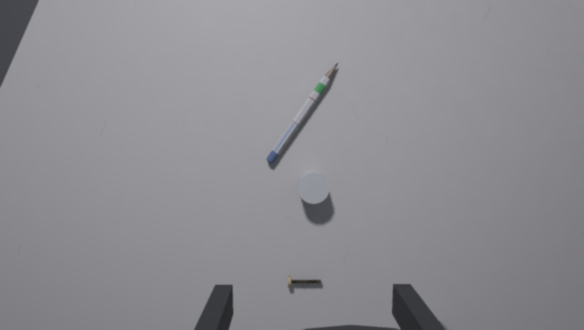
From the lens, the bolt at (302,281) is about 285 mm away.
From the lens, the surface at (545,108) is about 277 mm away.
From the lens, the pencil at (300,115) is about 268 mm away.
From the lens, the surface at (45,211) is about 281 mm away.
From the lens, the surface at (204,247) is about 287 mm away.
From the lens, the surface at (65,219) is about 282 mm away.
The distance of the surface at (105,133) from the bolt at (302,281) is about 210 mm.
